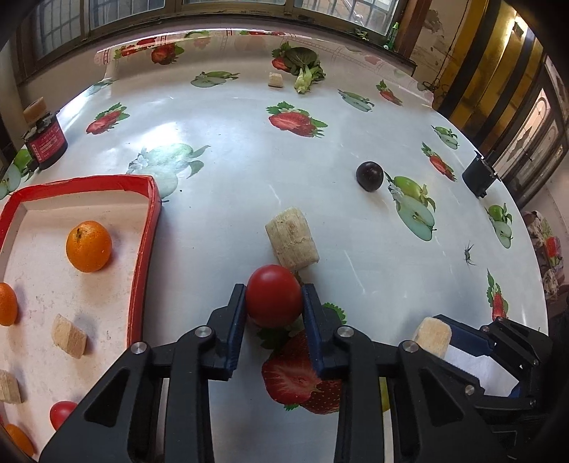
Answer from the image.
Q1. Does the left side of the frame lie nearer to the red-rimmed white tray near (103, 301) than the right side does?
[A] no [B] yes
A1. B

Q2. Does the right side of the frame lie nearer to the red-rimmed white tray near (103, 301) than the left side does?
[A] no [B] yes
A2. A

